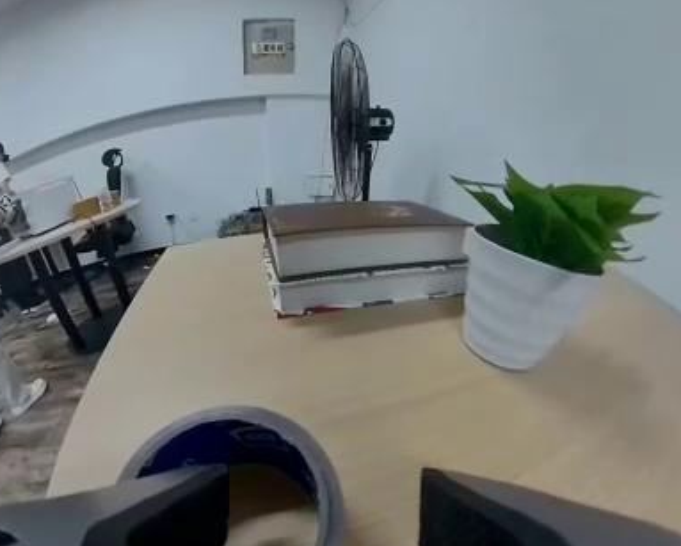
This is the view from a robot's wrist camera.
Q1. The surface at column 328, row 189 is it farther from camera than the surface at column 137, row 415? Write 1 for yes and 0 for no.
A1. 1

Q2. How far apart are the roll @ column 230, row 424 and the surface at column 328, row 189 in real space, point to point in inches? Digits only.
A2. 113.8

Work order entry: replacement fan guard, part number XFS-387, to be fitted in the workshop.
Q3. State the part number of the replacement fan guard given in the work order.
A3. The part number of the replacement fan guard is XFS-387.

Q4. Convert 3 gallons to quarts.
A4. 12 quarts

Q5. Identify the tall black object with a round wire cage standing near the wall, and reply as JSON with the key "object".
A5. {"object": "fan"}

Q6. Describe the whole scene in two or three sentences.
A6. A light wooden table holds a stack of books, a leafy green plant in a white ribbed pot, and a roll of tape near the gripper. Behind it is a white-walled room with a black fan, a grey panel on the wall, and another table on the left with various items on it.

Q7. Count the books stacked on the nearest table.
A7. Two books

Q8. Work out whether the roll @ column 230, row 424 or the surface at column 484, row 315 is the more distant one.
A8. surface at column 484, row 315

